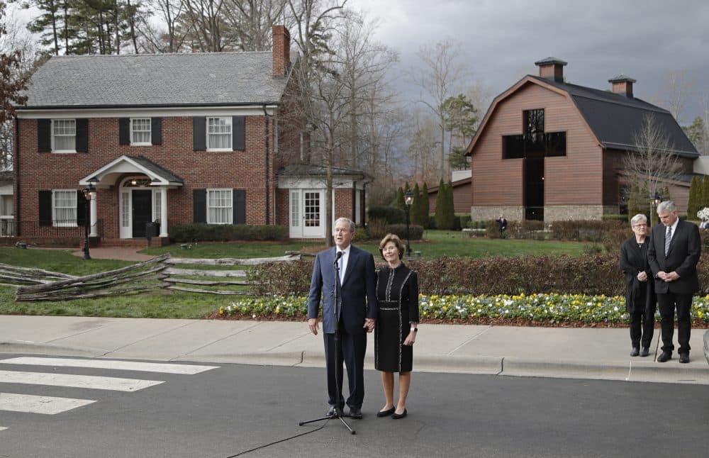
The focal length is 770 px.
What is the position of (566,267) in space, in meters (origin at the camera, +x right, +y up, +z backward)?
(3.77, -0.69, -13.68)

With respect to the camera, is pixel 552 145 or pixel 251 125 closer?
pixel 251 125

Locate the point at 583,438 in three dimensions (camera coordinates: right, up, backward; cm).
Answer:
(188, -171, -630)

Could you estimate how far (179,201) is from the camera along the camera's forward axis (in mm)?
33844

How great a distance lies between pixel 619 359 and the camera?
923 centimetres

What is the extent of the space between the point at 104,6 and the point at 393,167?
25.1 metres

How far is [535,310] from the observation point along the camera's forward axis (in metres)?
12.3

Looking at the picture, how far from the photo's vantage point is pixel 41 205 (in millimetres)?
34500

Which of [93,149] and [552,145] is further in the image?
[552,145]

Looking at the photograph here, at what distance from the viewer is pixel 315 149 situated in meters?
33.1

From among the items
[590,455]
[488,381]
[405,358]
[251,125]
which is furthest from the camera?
[251,125]

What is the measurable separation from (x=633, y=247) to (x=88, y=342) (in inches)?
312

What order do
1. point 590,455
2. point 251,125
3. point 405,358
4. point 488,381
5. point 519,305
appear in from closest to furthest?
point 590,455
point 405,358
point 488,381
point 519,305
point 251,125

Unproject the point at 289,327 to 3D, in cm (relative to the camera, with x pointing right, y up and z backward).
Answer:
(-106, -160, -1256)

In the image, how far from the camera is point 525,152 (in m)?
48.8

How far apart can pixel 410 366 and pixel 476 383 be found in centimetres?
185

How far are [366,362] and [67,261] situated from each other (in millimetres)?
18275

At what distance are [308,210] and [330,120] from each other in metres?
5.01

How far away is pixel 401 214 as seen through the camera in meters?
41.1

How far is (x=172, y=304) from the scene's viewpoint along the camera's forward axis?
15.3 meters

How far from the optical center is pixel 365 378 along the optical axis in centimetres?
895

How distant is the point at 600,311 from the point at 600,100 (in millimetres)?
40504

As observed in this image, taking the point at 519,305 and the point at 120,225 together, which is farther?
the point at 120,225
